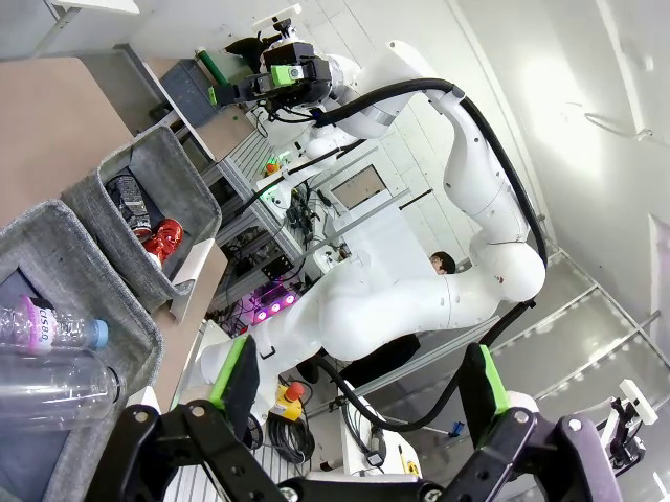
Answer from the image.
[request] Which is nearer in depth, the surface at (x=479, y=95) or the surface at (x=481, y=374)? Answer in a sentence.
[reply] I'd say the surface at (x=481, y=374).
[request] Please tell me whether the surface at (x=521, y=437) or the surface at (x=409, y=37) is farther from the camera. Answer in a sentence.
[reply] It's the surface at (x=409, y=37).
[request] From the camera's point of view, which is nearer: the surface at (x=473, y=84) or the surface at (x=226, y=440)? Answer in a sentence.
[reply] The surface at (x=226, y=440) is nearer the lens.
